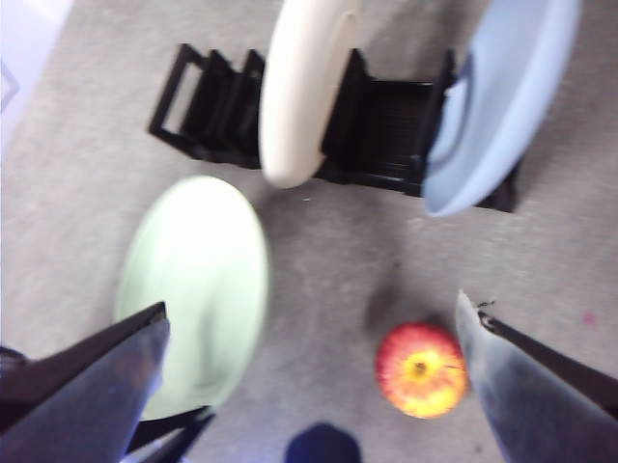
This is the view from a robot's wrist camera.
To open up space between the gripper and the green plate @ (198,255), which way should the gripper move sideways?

Right.

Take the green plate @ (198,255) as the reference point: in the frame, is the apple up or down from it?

Down.

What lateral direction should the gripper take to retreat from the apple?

Left.

